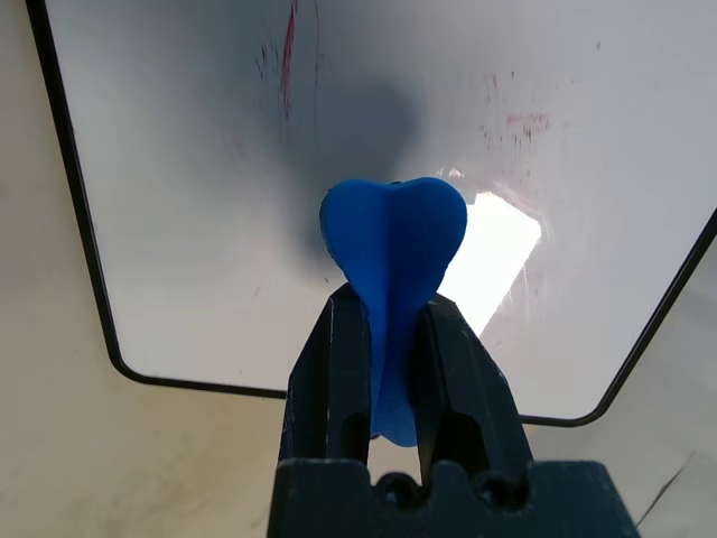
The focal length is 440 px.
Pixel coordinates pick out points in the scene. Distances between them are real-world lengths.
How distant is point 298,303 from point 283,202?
0.044 metres

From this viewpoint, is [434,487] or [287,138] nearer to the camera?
[434,487]

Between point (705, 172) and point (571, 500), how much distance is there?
0.138 m

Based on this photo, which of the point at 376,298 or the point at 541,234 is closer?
the point at 376,298

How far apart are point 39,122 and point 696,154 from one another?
0.696ft

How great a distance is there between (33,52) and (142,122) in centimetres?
3.5

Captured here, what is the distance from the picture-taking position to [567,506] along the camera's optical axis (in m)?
0.060

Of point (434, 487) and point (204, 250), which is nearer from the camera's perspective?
point (434, 487)

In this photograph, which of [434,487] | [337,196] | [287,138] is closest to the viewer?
[434,487]

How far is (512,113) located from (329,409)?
108mm

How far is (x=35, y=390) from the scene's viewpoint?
0.181m

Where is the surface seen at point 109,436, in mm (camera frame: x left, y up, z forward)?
(117, -81, 210)

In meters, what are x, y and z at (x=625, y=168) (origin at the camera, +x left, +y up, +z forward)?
(-0.091, 0.033, 0.145)

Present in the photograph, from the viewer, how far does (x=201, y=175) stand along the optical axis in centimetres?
14.8

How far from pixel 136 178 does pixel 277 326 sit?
0.077 metres

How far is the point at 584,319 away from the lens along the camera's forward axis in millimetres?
181

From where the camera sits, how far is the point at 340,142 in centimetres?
14.3

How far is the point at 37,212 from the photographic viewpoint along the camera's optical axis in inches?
5.92

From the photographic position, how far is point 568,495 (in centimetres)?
6.1

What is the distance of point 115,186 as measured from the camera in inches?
5.91

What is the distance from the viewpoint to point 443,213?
10.2 centimetres

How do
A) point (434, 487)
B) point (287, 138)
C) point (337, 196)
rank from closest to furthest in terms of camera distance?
point (434, 487) → point (337, 196) → point (287, 138)

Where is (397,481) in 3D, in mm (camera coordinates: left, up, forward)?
(-7, -32, 66)
